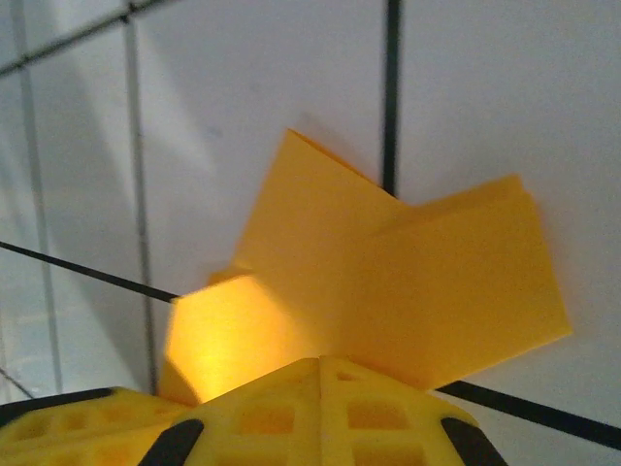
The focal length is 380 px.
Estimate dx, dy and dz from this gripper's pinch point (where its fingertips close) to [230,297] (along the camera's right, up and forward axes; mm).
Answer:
(-25, 17, 16)

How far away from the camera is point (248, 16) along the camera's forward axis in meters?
0.100

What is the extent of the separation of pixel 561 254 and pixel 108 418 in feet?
0.464

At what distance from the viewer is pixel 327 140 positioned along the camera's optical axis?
91 mm

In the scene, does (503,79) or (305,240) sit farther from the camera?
(305,240)

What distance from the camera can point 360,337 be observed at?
3.40 inches

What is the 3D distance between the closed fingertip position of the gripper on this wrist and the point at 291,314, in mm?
17

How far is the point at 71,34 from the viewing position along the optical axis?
15.8 centimetres

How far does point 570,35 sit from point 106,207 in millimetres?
161

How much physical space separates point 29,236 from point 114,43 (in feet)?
0.450

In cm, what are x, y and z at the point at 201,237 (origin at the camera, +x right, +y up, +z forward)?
(-3.5, 0.0, 12.4)

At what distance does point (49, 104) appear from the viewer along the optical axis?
17.9 centimetres

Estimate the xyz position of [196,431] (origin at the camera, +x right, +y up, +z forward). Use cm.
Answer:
(-1.8, -3.1, 6.1)

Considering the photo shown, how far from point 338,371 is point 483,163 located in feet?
0.167

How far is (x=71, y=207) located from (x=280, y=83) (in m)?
0.136

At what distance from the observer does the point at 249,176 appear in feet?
0.352

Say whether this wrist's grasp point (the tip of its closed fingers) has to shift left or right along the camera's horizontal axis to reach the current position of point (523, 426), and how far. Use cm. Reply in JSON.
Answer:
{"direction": "right", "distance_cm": 3.9}

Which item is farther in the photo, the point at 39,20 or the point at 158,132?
the point at 39,20

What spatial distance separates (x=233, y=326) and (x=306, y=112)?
0.062 metres

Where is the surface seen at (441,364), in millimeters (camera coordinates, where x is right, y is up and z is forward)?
(26, -25, 76)

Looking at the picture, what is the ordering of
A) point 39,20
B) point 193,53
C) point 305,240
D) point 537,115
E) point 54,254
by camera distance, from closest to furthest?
point 537,115
point 305,240
point 193,53
point 39,20
point 54,254

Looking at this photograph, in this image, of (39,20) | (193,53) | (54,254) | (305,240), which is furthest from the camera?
(54,254)

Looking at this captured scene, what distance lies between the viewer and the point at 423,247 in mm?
75

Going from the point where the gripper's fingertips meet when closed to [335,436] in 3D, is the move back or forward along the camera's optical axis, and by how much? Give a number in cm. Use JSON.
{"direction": "back", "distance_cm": 3.5}

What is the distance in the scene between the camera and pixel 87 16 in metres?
0.148

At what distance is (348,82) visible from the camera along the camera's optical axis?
86mm

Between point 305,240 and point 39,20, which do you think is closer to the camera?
point 305,240
